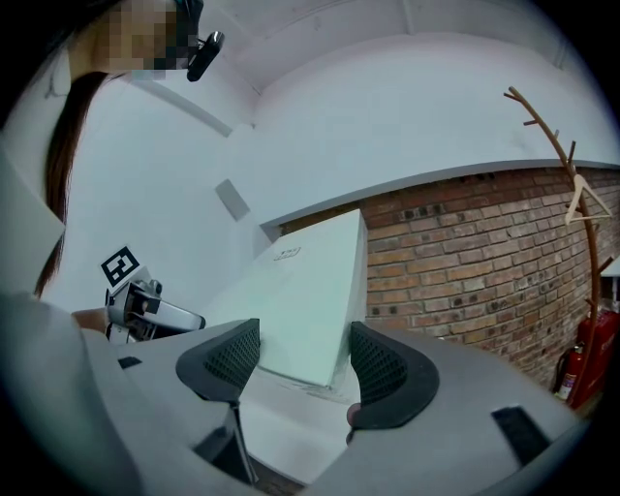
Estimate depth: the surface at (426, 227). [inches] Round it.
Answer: Roughly 21 in from the viewpoint.
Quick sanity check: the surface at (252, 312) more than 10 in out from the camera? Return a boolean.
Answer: False
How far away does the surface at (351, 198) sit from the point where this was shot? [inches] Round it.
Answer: Somewhere near 24 in.
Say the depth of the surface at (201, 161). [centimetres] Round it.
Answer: I'd estimate 67 cm.
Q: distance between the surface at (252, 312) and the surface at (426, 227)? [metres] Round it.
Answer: Looks like 0.71 m.
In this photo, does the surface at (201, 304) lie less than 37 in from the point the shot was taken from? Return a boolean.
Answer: True
